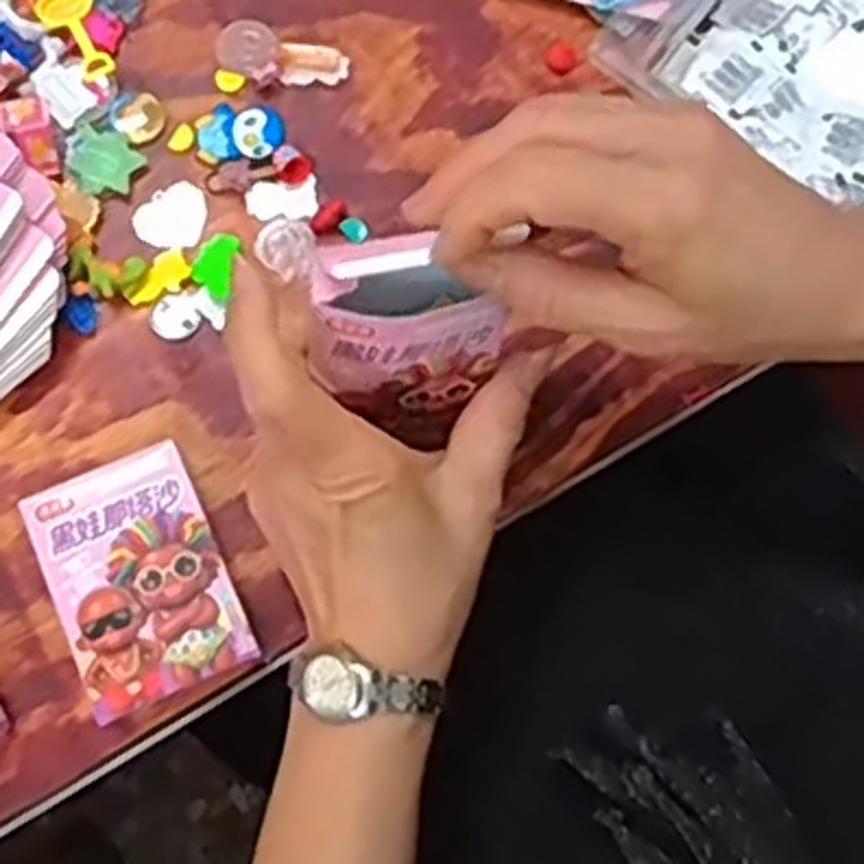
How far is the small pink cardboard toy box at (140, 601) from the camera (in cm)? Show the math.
Edge pixels: (93, 469), (183, 691)
Physical size ≈ 9.4 cm
Apparent size = √((183 − 93)² + (691 − 469)²) = 240 px
Focal length ≈ 1220 px
Distance = focal length × physical size ÷ apparent size = 1220 × 9.4 ÷ 240 = 47.8 cm
